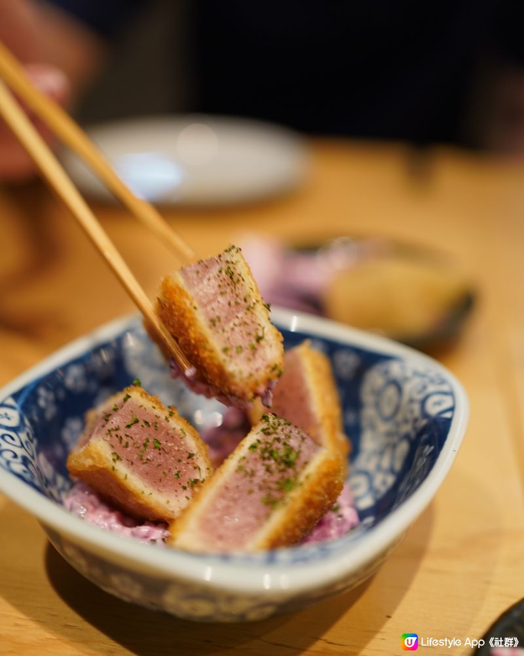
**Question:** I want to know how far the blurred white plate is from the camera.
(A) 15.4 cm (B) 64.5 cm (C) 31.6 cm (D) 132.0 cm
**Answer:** B

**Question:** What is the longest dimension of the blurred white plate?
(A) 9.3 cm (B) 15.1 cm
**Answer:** B

